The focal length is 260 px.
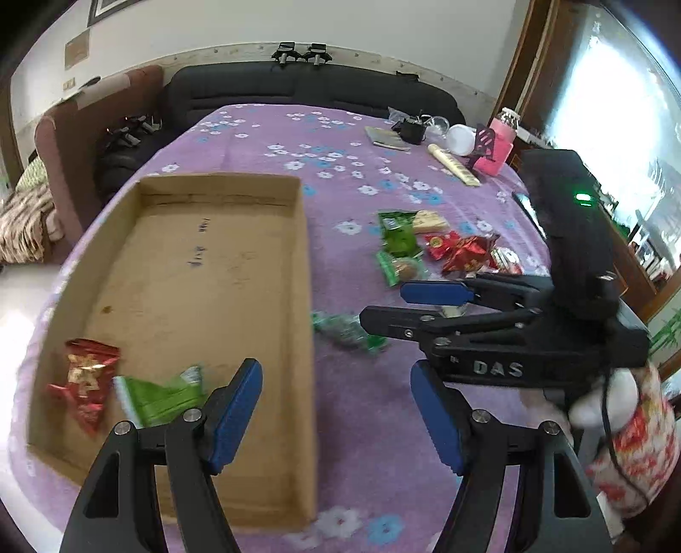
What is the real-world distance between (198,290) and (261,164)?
0.760 ft

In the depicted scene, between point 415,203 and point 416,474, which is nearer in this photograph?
point 416,474

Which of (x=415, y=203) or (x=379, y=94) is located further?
(x=379, y=94)

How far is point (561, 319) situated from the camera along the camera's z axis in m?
0.090

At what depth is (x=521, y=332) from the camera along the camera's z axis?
0.092m

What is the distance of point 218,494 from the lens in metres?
0.109

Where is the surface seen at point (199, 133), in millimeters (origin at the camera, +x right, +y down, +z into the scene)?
(-266, -310, 387)

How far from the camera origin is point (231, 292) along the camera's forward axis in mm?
198

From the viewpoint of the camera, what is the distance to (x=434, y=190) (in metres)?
0.379

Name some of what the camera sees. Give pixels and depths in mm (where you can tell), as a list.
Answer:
- red snack packet [87, 379]
- notebook [385, 138]: 487 mm
- armchair [77, 141]
- clear green-printed packet [347, 332]
- dark sofa [298, 92]: 1090 mm
- cream bar [453, 164]: 449 mm

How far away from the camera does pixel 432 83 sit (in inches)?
47.96

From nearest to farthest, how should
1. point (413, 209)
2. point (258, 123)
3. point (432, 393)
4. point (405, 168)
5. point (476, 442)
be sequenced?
1. point (476, 442)
2. point (432, 393)
3. point (413, 209)
4. point (405, 168)
5. point (258, 123)

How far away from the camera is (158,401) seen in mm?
110

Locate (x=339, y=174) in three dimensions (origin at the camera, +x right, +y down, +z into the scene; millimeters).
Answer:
(4, -170, 348)

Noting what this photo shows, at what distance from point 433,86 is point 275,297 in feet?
5.762

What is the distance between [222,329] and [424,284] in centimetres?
15.5

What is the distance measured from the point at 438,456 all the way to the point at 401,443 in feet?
0.101

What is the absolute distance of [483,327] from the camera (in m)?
0.111
